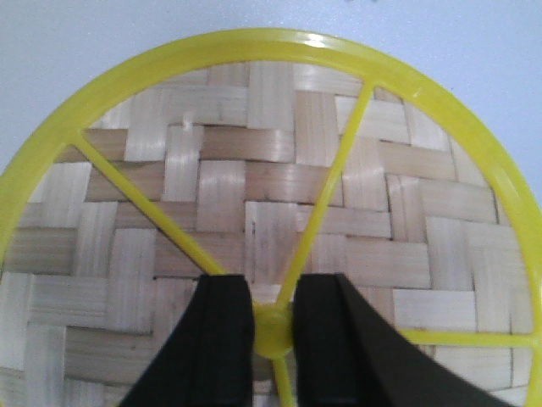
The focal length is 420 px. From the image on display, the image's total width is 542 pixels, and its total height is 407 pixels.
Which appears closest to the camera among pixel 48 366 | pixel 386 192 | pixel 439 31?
pixel 48 366

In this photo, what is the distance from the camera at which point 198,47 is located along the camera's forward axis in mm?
149

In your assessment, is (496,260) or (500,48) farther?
(500,48)

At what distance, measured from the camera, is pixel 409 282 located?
5.37 inches

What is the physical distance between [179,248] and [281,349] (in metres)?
0.044

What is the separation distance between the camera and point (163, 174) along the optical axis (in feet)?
0.451

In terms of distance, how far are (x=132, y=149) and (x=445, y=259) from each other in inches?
4.40

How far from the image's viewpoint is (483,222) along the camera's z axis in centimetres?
15.1

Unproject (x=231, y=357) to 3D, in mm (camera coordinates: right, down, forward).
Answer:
(-7, 32, 81)

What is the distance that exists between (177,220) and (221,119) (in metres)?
0.038

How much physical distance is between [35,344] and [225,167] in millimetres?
78

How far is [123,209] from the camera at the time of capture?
0.441 ft

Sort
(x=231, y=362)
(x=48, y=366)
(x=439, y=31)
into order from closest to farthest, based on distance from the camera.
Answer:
(x=231, y=362) → (x=48, y=366) → (x=439, y=31)

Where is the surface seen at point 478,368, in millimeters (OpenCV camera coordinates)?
(68, 56, 136)

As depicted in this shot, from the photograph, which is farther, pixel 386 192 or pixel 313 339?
pixel 386 192

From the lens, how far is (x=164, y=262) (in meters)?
0.129

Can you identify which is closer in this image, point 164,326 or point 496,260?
point 164,326

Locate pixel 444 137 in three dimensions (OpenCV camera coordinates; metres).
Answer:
(0.066, -0.021, 0.158)

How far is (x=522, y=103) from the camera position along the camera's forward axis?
32.3 centimetres

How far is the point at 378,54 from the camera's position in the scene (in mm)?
157

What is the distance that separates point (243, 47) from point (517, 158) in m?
0.257

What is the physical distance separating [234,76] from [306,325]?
9.2 centimetres

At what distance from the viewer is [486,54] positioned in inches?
12.93
